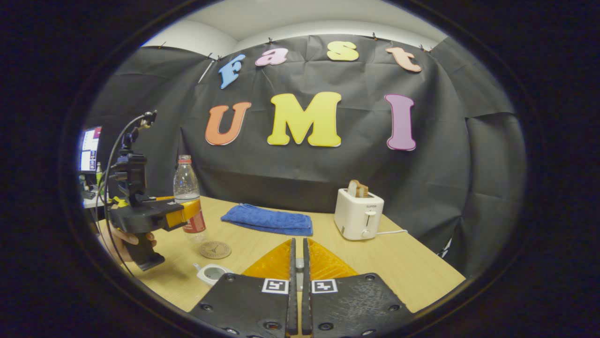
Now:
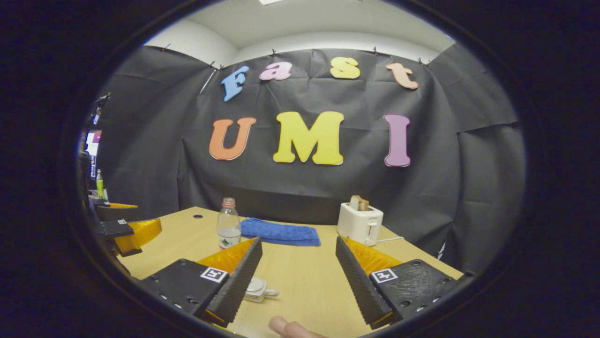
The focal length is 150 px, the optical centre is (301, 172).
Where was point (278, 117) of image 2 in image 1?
[273, 99]
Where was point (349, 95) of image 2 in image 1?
[348, 76]
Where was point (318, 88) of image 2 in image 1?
[314, 70]
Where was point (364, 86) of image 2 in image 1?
[364, 67]
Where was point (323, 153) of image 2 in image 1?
[319, 134]
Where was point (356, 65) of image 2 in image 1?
[354, 49]
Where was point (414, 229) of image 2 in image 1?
[420, 221]
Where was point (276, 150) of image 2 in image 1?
[270, 133]
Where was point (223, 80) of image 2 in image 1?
[220, 69]
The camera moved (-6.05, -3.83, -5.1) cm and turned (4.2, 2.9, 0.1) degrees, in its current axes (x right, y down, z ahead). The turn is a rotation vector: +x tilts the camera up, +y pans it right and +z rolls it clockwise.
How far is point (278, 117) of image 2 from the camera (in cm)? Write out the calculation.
Same point in image 1: (273, 99)
Lens distortion: too large to triangulate
Depth by eye ≈ 78.9 cm
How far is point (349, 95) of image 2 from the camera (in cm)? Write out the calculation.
Same point in image 1: (348, 76)
Lens distortion: too large to triangulate
Depth by eye ≈ 72.9 cm
